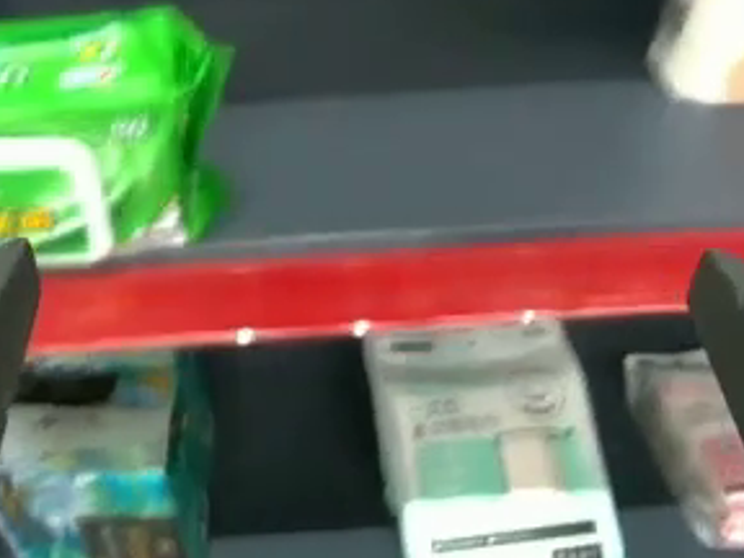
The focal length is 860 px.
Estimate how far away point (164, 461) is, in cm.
57.3
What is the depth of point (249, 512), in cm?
75.5
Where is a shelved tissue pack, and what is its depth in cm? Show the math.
Position in the image: (494, 468)
Opposite edges: (385, 482), (597, 449)
Apparent size = sqrt((597 - 385)^2 + (482 - 449)^2) = 215 px
Physical size ≈ 17.6 cm
Distance = focal length * physical size / apparent size = 860 * 17.6 / 215 = 70.4 cm
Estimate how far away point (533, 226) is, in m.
0.41
